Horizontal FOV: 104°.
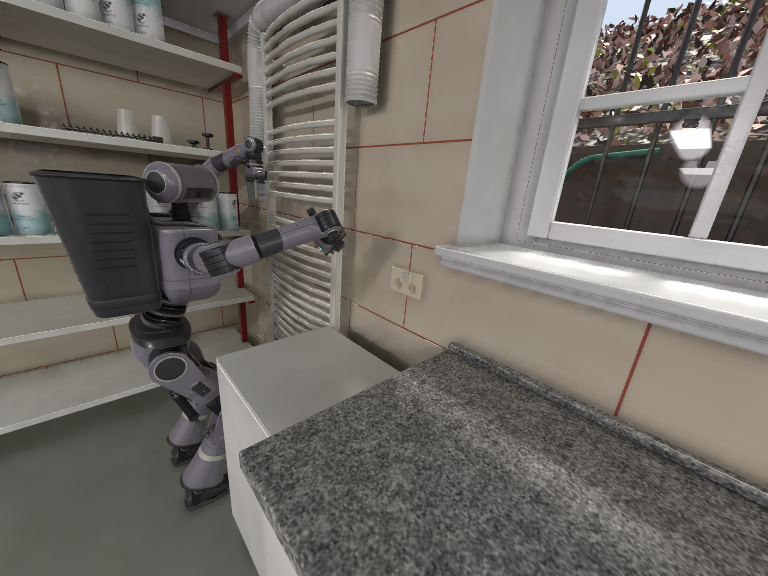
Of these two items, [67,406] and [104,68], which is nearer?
[67,406]

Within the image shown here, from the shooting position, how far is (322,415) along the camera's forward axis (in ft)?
2.047

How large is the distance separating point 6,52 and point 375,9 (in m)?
1.718

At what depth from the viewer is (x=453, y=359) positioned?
34.58 inches

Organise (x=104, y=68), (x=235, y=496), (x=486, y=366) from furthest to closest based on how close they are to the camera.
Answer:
(x=104, y=68) > (x=235, y=496) > (x=486, y=366)

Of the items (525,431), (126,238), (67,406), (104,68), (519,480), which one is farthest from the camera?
(104,68)

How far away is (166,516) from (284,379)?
3.410 feet

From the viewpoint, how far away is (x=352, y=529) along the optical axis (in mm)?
420

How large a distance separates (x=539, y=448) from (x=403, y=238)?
2.277ft

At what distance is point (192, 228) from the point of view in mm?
1044

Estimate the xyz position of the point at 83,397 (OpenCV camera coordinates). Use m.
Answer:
(-1.483, 0.540, 1.496)

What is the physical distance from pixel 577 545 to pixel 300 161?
130.4 cm

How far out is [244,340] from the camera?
2115 mm

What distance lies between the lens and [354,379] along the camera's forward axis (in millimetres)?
903

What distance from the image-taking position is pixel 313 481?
484 millimetres

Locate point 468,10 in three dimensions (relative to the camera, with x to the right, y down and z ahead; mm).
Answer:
(210, -689, 752)

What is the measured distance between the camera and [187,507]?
4.317ft

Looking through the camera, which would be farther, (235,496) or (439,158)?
(235,496)

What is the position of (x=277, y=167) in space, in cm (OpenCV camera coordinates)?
(-56.6, -64.0, 161.1)

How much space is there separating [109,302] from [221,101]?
5.107ft

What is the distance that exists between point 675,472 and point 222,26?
2394mm

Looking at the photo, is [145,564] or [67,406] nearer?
[145,564]

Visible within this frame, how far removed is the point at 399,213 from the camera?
1.026m
